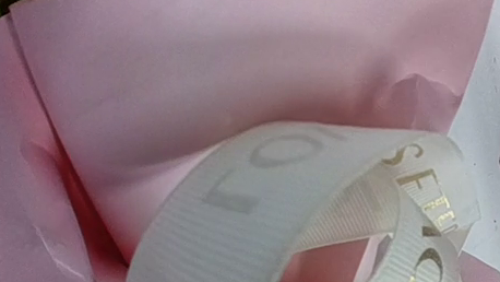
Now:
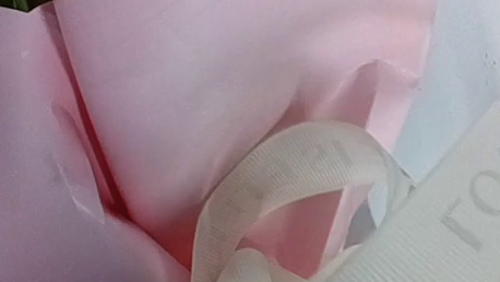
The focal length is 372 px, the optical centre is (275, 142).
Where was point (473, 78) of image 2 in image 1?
[482, 84]
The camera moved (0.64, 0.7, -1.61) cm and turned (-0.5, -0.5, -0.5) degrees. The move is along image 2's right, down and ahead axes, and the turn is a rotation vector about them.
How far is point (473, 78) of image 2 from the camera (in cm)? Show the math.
In image 1: (482, 84)
Lens distortion: too large to triangulate
Depth ≈ 33.9 cm
